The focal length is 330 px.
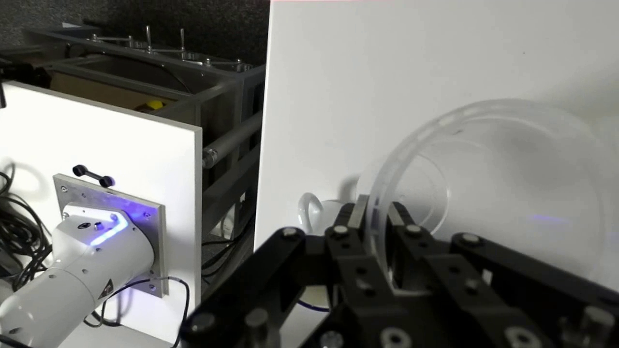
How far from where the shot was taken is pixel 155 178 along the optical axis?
643 millimetres

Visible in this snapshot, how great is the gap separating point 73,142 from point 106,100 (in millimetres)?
320

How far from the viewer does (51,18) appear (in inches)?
56.39

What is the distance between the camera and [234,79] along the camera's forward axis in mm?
1004

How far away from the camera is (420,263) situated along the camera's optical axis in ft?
0.35

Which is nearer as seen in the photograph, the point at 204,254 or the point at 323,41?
the point at 323,41

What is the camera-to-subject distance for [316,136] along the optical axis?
35.3cm

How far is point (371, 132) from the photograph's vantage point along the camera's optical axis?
336mm

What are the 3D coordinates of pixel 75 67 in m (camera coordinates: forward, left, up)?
(0.964, 0.667, 0.308)

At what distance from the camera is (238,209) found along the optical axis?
127.2 centimetres

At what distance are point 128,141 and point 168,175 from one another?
0.09 metres

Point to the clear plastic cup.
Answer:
(512, 193)

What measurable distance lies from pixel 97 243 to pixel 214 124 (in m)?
0.54

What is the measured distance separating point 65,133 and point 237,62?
609 mm

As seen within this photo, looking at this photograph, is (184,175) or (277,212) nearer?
(277,212)

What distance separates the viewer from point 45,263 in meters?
0.75

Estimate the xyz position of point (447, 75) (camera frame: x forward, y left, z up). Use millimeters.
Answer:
(296, -128, 87)
